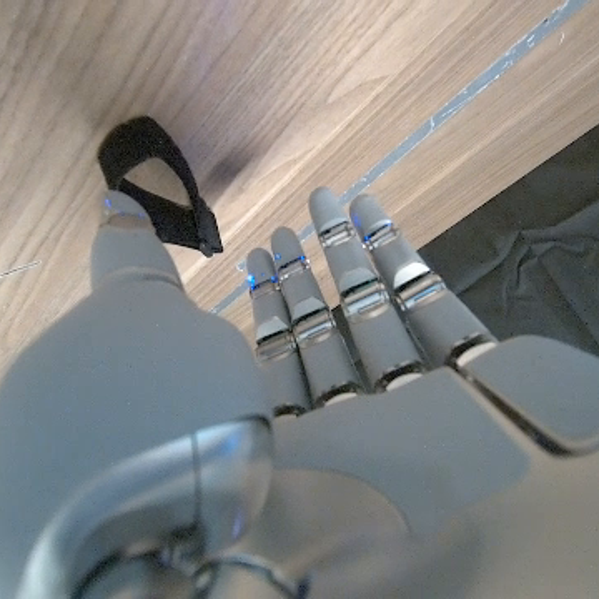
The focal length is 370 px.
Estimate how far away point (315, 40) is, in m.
0.174
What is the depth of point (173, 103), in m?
0.170
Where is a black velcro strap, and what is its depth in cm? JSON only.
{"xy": [140, 142], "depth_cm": 16.2}
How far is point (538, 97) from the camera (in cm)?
31.7
